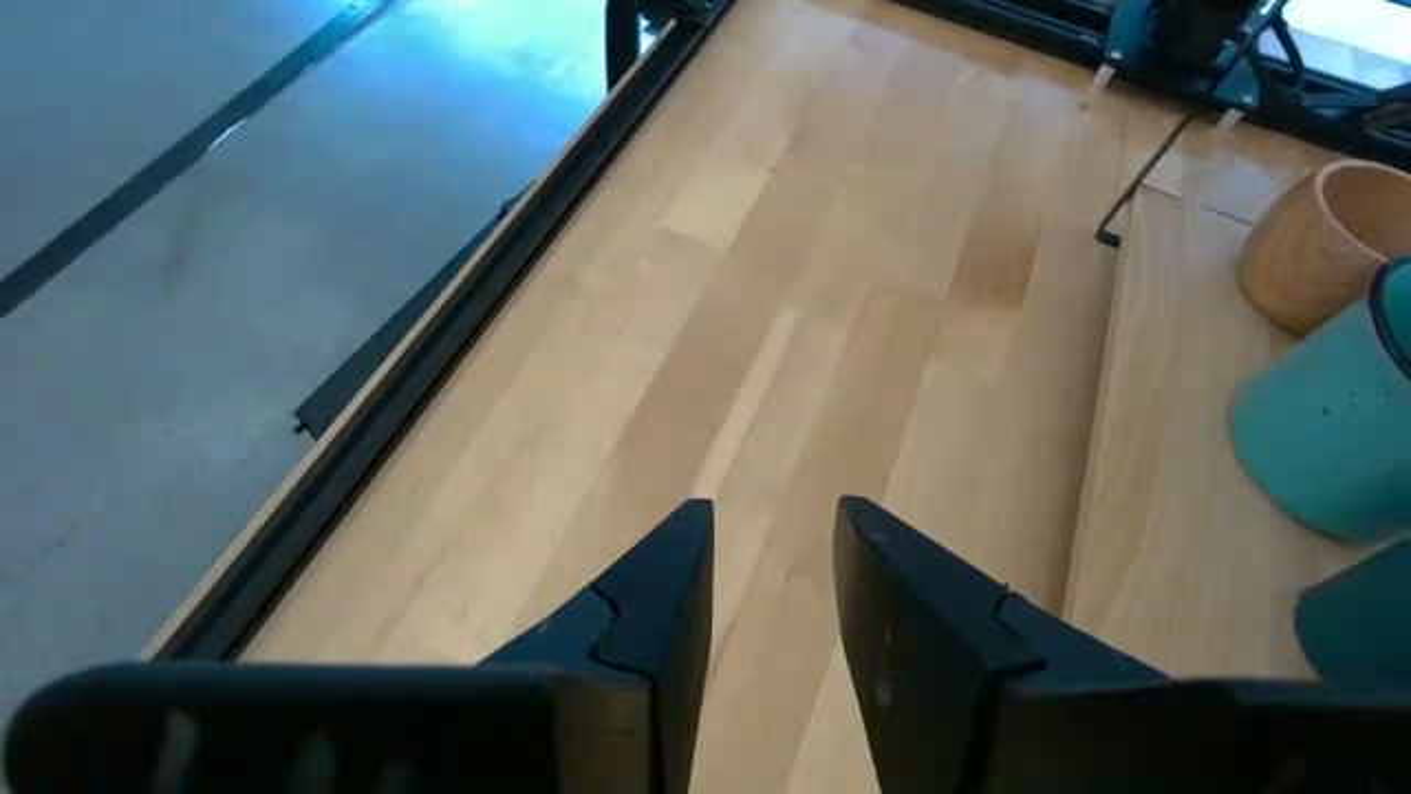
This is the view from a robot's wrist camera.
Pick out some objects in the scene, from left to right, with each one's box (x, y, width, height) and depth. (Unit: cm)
- wooden board: [247, 0, 917, 792]; 47.5 cm
- wooden board: [1065, 190, 295, 487]; 33.3 cm
- teal cup: [1228, 258, 183, 285]; 31.0 cm
- wooden bowl: [1239, 161, 172, 174]; 37.7 cm

